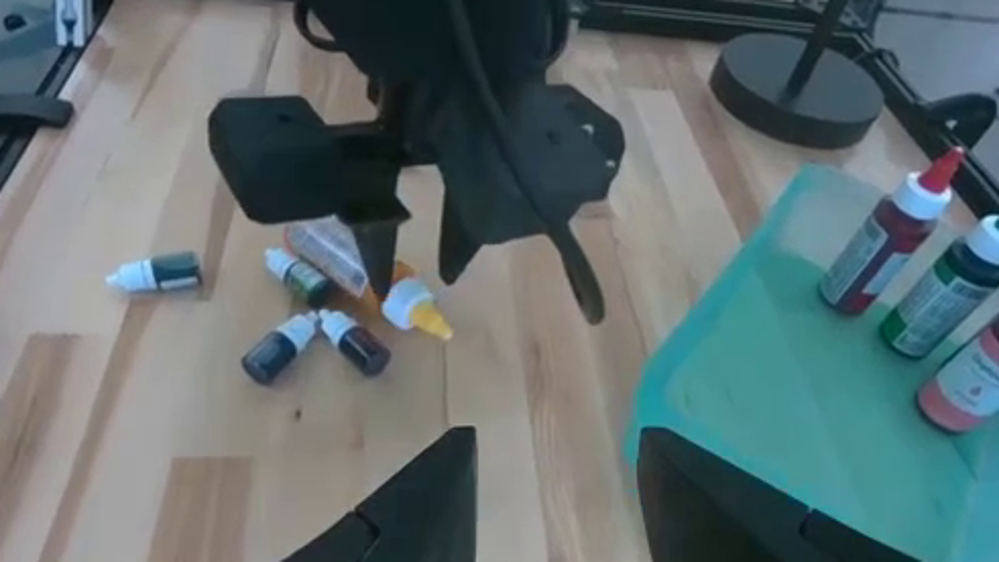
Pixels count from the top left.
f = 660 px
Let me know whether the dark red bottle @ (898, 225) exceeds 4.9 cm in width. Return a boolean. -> False
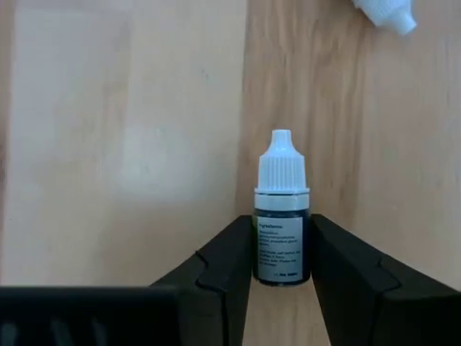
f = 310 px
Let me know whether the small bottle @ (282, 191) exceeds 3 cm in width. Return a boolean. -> False
